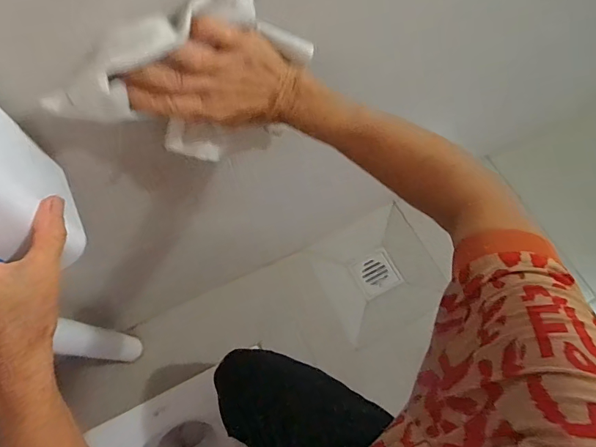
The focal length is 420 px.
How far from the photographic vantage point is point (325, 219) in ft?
3.05

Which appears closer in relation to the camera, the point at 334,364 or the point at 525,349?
the point at 525,349

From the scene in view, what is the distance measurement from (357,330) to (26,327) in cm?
70.4

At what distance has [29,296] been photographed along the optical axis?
26.9cm

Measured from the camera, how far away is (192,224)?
2.906 ft

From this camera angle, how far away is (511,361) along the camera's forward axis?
0.800 ft

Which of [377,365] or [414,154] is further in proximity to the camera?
[377,365]

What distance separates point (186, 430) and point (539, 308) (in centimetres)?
93.2

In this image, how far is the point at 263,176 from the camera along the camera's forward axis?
89.5cm

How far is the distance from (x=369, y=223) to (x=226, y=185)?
1.065 ft

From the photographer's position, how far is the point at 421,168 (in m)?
0.35

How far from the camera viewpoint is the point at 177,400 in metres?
0.83

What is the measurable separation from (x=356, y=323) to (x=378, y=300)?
7.1 centimetres

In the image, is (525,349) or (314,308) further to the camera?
(314,308)

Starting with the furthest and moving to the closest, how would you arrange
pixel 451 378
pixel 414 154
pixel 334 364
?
pixel 334 364
pixel 414 154
pixel 451 378

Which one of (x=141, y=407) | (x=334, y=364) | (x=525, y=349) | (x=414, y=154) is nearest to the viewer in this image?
(x=525, y=349)

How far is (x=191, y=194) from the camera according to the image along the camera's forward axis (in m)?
0.88

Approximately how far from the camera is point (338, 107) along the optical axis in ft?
1.19

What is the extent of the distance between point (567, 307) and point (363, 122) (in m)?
0.20

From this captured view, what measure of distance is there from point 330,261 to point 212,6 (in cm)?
68.3

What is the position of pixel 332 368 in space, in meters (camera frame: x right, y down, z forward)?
(0.073, 0.307, 0.883)

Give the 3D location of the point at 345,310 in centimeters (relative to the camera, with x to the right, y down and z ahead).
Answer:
(10.2, 18.7, 89.5)

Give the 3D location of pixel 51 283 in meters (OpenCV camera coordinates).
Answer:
(-0.166, 0.041, 0.280)
